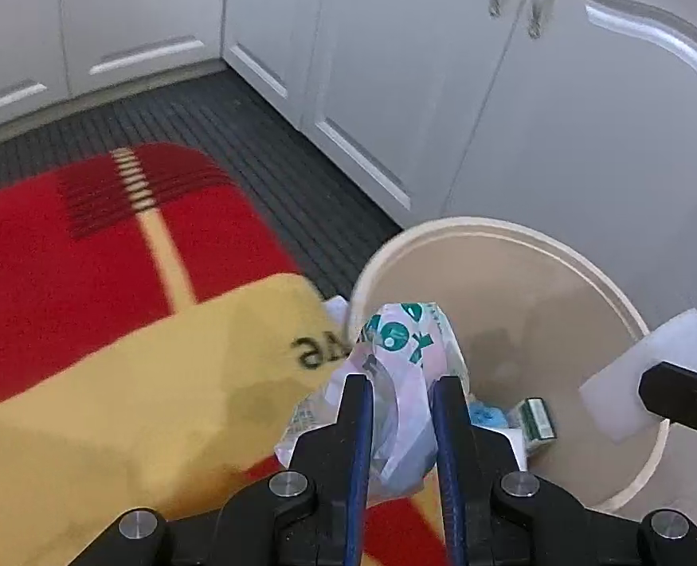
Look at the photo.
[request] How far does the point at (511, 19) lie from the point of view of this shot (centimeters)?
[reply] Approx. 57.2 centimeters
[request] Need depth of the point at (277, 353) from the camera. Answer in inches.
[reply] Approx. 8.8 inches
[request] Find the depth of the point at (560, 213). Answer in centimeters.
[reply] Approx. 64.8 centimeters
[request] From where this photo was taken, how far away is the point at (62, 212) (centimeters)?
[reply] Approx. 25.7 centimeters
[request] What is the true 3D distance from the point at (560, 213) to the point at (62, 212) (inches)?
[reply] Approx. 24.2 inches
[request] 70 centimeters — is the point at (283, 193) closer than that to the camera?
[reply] No
